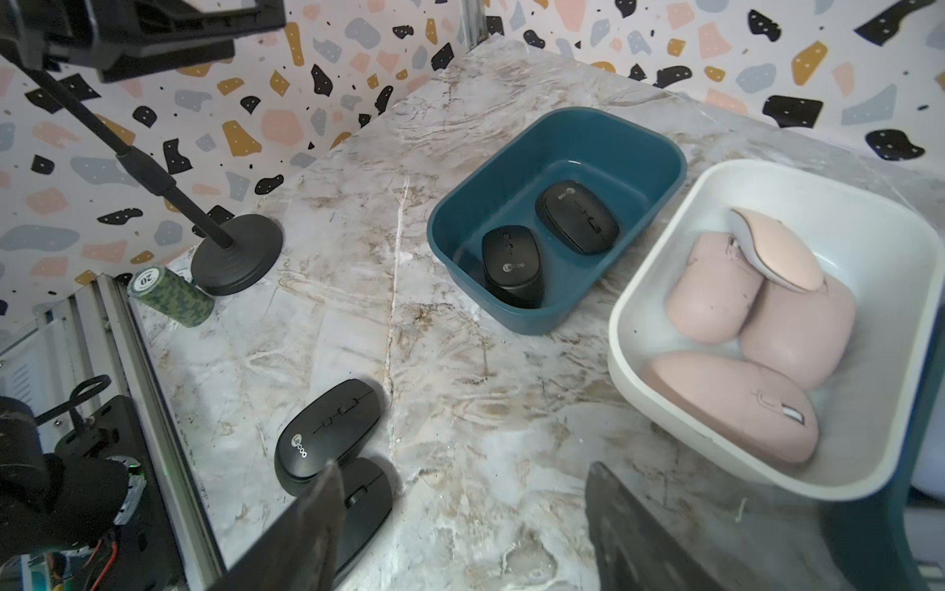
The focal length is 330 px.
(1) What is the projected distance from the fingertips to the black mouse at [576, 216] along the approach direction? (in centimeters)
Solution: Close to 27.9cm.
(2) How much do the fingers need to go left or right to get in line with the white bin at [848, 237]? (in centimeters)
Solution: That's 32.5cm to the right.
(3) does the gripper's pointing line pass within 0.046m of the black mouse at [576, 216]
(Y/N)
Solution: N
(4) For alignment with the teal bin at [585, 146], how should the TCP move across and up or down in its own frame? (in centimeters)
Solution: The in-plane displacement from the gripper axis to the teal bin at [585, 146] amounts to 14.1cm to the right and 5.8cm up.
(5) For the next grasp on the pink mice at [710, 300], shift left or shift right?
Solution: Right, that's it.
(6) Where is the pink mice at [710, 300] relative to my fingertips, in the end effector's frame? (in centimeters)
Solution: You'd move 20.2cm to the right, 3.9cm down and 18.2cm forward.
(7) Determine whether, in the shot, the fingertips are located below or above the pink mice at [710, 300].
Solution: The fingertips appear below the pink mice at [710, 300] in the shot.
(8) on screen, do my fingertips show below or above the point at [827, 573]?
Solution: In the image, the fingertips are above the point at [827, 573].
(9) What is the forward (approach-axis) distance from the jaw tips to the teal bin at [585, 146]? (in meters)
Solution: About 0.366m, forward only.
